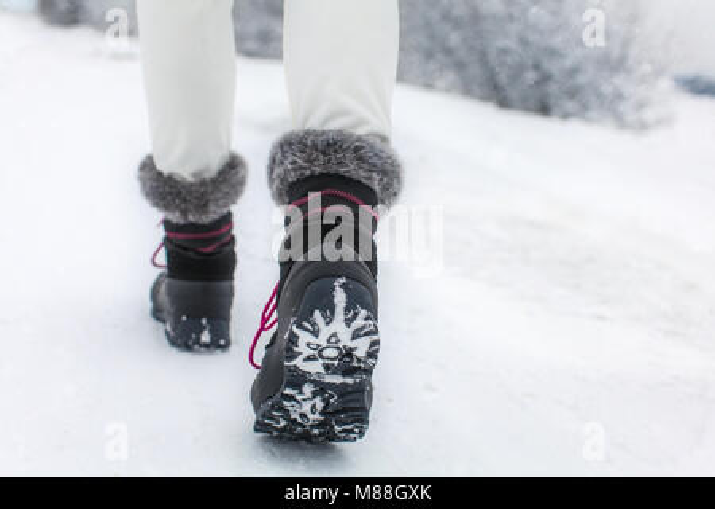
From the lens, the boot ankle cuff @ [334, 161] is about 45.2 inches away.
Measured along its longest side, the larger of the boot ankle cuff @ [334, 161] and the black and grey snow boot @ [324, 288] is the black and grey snow boot.
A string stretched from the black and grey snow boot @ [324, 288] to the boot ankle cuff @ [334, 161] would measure 7.0 inches.
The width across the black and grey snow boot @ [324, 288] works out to 3.9 inches.
